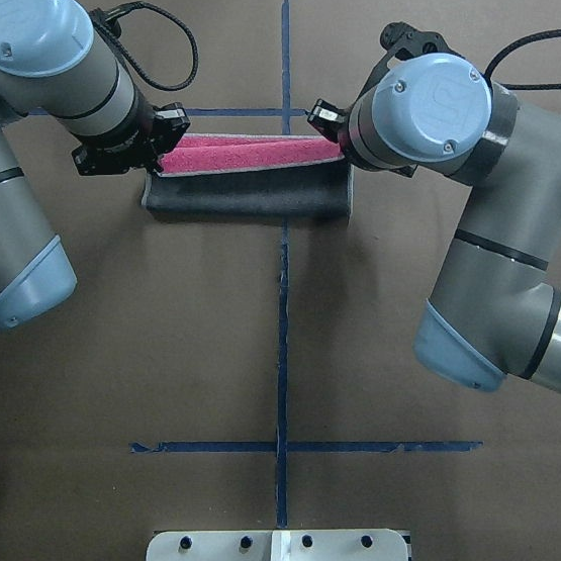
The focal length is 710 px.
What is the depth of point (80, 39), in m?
0.522
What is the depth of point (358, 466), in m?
0.746
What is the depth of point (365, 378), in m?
0.784
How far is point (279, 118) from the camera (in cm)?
89.6
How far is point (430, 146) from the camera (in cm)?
49.2
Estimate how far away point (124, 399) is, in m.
0.772
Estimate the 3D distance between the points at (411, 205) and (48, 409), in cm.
47.1
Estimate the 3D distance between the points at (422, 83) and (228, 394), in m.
0.441
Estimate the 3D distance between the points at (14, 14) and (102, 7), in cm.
47.3
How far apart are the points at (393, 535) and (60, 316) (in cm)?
42.9
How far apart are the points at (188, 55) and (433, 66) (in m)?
0.509
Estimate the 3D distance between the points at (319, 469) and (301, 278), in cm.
20.8
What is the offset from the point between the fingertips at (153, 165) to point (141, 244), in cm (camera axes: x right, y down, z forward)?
-1.7, 9.2, 1.5
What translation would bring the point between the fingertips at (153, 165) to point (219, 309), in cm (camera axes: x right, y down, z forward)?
7.8, 16.6, -0.8
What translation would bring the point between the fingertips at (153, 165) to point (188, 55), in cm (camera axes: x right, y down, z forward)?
2.3, -14.9, 11.0
